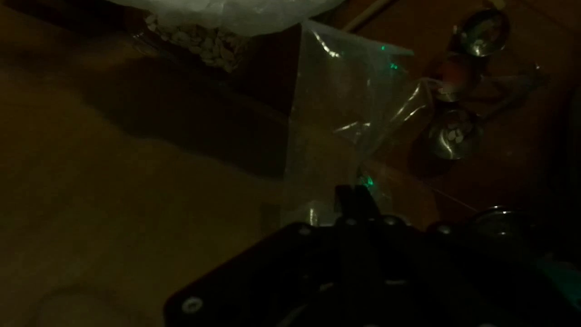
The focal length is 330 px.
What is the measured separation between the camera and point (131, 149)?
357 mm

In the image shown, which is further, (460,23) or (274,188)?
(460,23)

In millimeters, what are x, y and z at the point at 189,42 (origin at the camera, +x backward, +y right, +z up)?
(-500, -155, 186)

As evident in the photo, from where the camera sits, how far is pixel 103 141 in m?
0.347

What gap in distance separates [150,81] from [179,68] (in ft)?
0.236

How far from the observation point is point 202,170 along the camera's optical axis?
1.263 ft

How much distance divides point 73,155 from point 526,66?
0.593 m

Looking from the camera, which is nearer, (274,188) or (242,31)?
(242,31)

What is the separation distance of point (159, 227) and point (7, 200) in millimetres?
115

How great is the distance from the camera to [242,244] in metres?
0.336

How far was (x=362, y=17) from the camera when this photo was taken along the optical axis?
47.5 cm

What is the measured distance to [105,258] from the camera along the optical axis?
0.265 m

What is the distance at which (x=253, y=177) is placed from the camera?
41.7cm

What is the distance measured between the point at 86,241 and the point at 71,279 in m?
0.033

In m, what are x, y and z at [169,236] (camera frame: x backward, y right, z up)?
(-0.305, -0.112, -0.065)

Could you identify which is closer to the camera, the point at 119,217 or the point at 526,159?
the point at 119,217

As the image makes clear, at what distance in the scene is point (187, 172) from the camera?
14.61 inches
